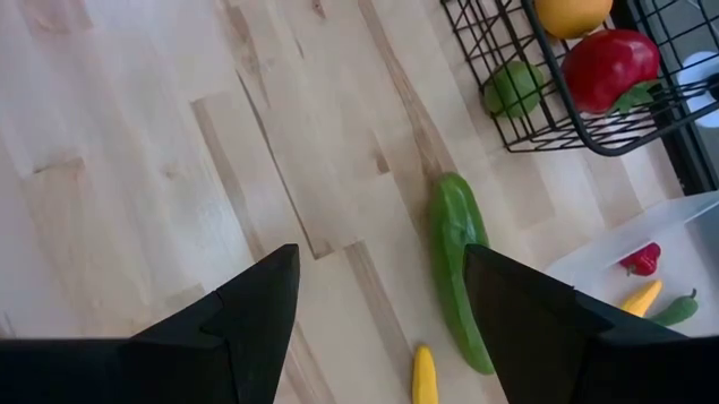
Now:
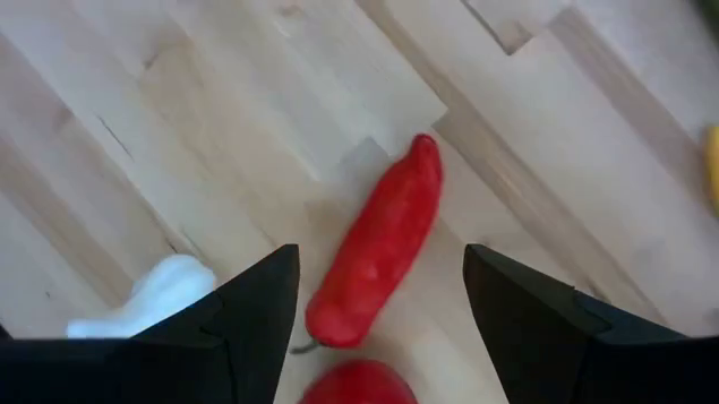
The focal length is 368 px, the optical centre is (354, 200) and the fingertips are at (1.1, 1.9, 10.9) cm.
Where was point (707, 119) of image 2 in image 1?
[419, 337]
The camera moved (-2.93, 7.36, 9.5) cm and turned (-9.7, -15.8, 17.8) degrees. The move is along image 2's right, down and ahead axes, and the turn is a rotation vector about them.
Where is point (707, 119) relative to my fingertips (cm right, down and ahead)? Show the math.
In image 1: (419, 337)
Lens distortion: small
With the camera's turn undone = (419, 337) rotated by (9.7, 15.8, -17.8) degrees = (558, 237)
Disparity in x = 558 − 707 = -149 px
Pixels from centre = 558 − 354 = 204 px
Depth = (focal length × move right − pixels from centre × move ahead) / disparity = (368 × (-2.93) − 204 × 9.5) / (-149) = (-1078.24 − 1938) / (-149) = -3016.24 / (-149) = 20.2 cm
Right of the camera ≈ 19.6 cm
Down from the camera ≈ -4.6 cm
Offset = (right, down, depth) − fingertips = (19.6, -4.6, 20.2) − (1.1, 1.9, 10.9) = (18.5, -6.5, 9.3) cm
Between the fingers? no
